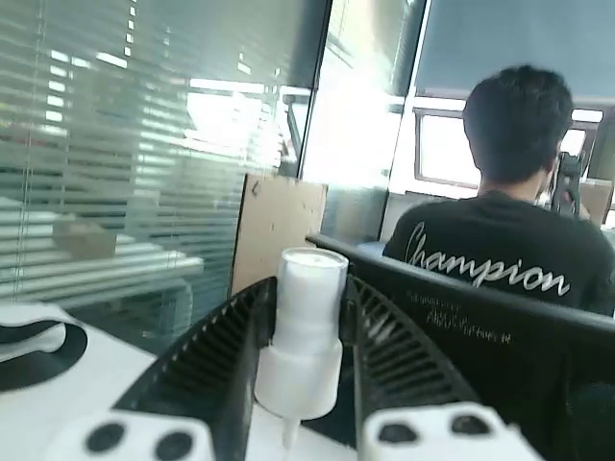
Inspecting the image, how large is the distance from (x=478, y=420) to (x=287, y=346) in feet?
0.223

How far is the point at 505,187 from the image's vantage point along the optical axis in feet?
2.294

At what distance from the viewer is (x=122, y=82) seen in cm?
88.9

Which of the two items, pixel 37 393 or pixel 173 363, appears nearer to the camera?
pixel 173 363

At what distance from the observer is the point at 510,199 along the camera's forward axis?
0.673 meters

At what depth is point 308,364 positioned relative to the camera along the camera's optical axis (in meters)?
0.134

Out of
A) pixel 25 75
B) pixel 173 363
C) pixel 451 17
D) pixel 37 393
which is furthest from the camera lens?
pixel 451 17

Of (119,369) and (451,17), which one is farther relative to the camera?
(451,17)

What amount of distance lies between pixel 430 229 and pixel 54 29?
0.729 meters

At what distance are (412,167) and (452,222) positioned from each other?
1.812m

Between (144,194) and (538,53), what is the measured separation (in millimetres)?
1993

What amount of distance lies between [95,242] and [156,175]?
20.2cm

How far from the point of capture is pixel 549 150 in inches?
26.34

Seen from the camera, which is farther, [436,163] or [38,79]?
[436,163]

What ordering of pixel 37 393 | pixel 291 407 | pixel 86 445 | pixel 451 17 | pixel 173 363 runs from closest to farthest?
pixel 86 445, pixel 173 363, pixel 291 407, pixel 37 393, pixel 451 17

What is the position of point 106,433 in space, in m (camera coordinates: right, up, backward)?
(-0.034, -0.033, -0.071)

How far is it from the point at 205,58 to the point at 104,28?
0.264 meters

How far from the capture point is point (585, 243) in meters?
0.606

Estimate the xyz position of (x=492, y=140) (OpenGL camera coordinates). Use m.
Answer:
(0.278, 0.142, -0.684)

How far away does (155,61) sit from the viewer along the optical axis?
0.940 m

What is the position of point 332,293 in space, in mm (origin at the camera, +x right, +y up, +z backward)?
(5, -19, -133)

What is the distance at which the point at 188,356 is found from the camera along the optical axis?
98 millimetres

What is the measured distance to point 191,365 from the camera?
96 mm
